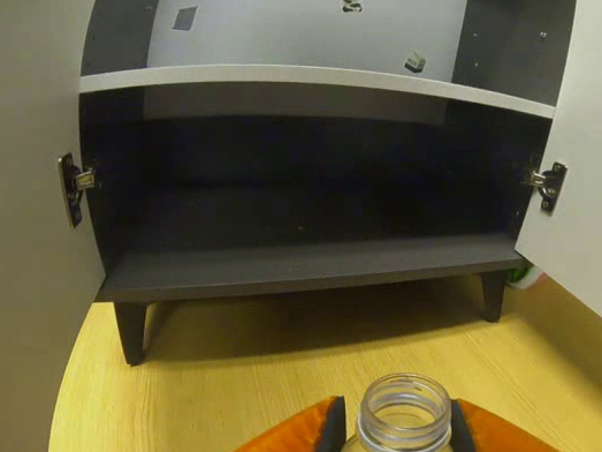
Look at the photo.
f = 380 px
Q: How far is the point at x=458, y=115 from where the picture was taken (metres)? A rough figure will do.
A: 0.49 metres
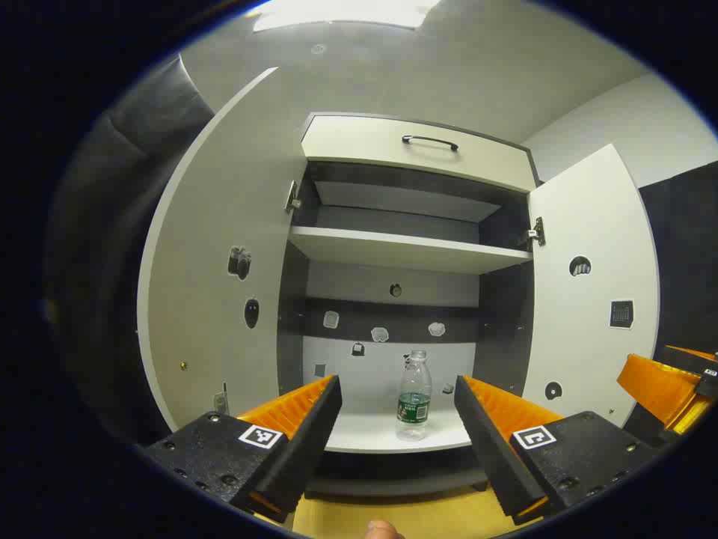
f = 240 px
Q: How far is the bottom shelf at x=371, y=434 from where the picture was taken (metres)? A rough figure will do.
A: 0.37 metres
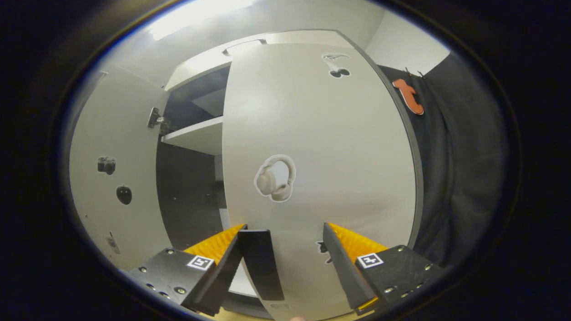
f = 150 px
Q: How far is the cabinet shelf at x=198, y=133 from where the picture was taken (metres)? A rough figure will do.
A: 0.28 metres
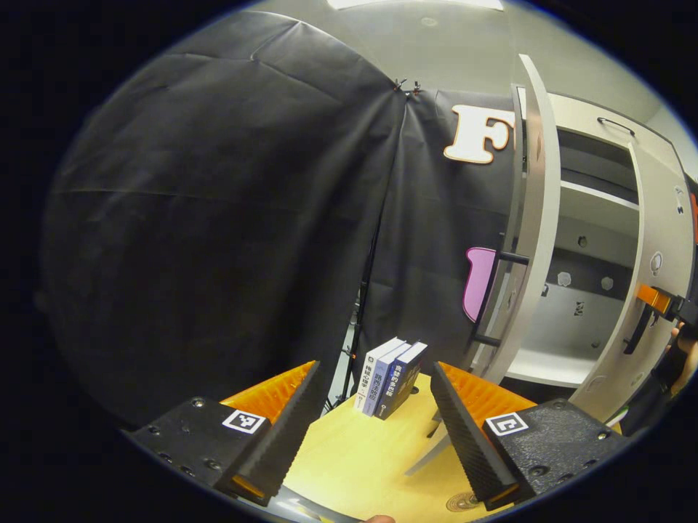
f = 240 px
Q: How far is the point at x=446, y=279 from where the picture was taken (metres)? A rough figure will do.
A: 0.73 metres
